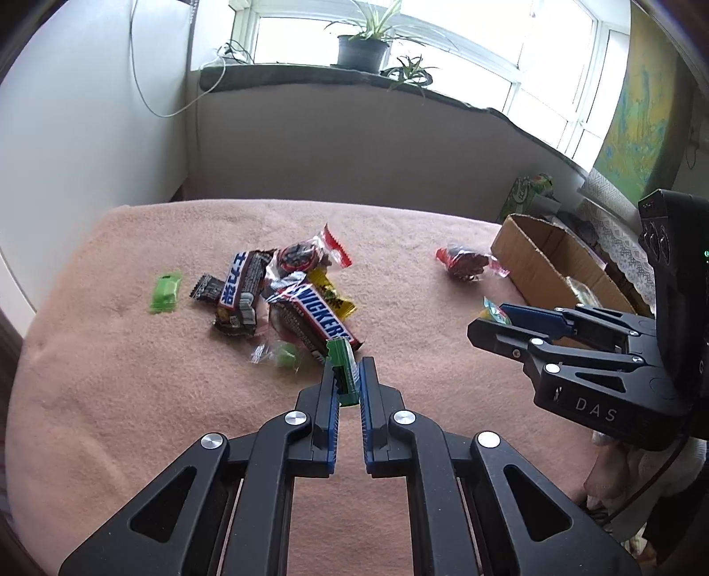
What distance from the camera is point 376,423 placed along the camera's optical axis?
77mm

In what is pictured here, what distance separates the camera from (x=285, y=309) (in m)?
0.18

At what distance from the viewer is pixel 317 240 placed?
9.09 inches

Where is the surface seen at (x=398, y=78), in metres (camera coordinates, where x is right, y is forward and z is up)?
(0.126, 0.535, 0.560)

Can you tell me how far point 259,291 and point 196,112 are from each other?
0.65m

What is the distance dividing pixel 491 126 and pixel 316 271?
836mm

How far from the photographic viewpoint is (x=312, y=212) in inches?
12.67

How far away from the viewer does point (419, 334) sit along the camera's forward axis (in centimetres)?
22.3

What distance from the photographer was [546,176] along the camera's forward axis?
0.75 m

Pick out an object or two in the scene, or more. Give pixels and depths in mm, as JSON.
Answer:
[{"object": "loose green candy", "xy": [165, 293], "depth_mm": 195}, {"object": "small green snack packet", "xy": [344, 363], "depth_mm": 102}, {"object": "cardboard box", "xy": [532, 257], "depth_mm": 261}]

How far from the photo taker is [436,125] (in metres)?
0.65

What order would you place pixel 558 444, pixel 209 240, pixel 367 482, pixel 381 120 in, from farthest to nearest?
pixel 381 120, pixel 209 240, pixel 558 444, pixel 367 482

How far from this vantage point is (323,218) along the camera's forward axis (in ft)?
1.04

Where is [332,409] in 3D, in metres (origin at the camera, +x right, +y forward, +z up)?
(-0.006, 0.085, -0.038)

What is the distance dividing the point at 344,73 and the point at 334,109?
107mm

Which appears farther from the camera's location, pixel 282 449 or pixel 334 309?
pixel 334 309

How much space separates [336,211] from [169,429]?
0.970 ft

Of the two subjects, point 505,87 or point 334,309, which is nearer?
point 334,309
